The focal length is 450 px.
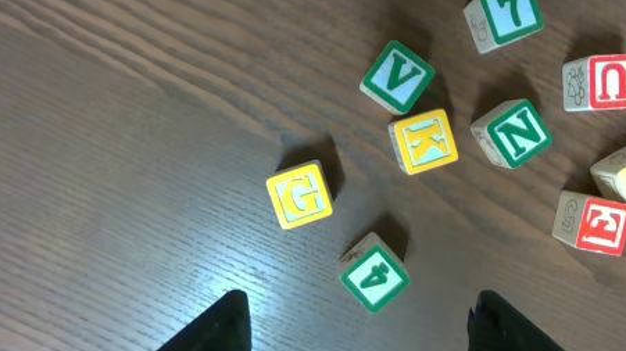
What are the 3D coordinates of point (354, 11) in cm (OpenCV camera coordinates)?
(2.5, -9.9, 26.8)

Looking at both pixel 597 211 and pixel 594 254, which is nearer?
pixel 597 211

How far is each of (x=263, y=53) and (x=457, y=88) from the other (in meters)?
0.12

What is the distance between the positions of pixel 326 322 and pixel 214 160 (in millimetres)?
124

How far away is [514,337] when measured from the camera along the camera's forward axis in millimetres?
70

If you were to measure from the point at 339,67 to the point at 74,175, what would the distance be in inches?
6.84

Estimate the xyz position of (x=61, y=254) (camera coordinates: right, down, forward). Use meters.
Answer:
(-0.153, 0.048, 0.293)

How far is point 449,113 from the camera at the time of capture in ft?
0.89

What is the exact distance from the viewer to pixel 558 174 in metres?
0.27

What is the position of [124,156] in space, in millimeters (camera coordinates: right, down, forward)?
(-113, -12, 284)

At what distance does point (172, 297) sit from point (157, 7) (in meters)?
0.18

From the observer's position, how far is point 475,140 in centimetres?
27.2

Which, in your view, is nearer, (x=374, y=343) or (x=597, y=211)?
(x=597, y=211)

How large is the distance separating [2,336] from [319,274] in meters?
0.20

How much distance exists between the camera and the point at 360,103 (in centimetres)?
27.3

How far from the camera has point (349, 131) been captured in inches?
10.85

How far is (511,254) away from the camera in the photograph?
0.914 feet

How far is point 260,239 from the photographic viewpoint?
11.25 inches

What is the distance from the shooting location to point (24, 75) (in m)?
0.28

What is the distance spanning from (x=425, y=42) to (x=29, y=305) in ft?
0.96

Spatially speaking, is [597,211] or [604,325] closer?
[597,211]
